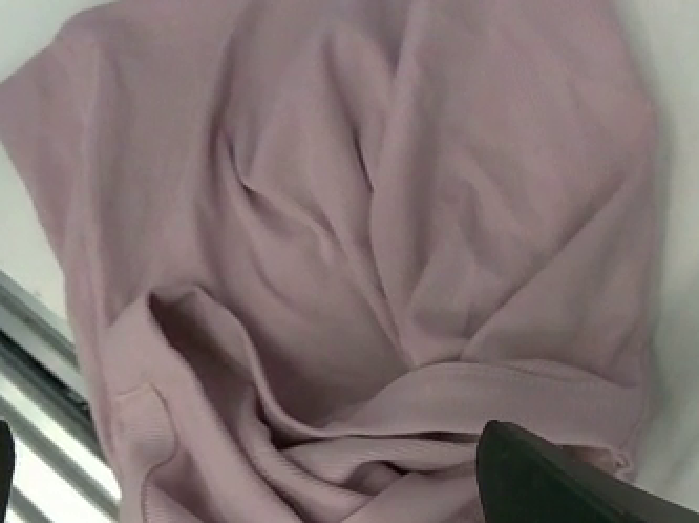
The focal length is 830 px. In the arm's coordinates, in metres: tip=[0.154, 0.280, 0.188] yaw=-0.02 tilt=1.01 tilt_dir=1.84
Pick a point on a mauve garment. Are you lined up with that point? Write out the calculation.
Mauve garment: pixel (391, 307)
Going straight down, the gripper lands at: (413, 425)
Gap right in the image ≈ -0.014 m
Gap up in the image ≈ 0.043 m
Image right, in the arm's axes = (cos(yaw), sin(yaw)) = (cos(-0.02), sin(-0.02)) = (1.000, -0.020)
Image up, in the arm's axes = (-sin(yaw), cos(yaw)) = (0.020, 1.000)
Move = gap right * image right + gap up * image up = -0.014 * (1.000, -0.020) + 0.043 * (0.020, 1.000) = (-0.013, 0.043) m
Goal = tip + move = (0.154, 0.280) + (-0.013, 0.043) = (0.141, 0.323) m
Length of the move = sqrt((-0.013)^2 + 0.043^2) = 0.045 m
Lined up (within 0.02 m)? 0.045 >= 0.02, so no
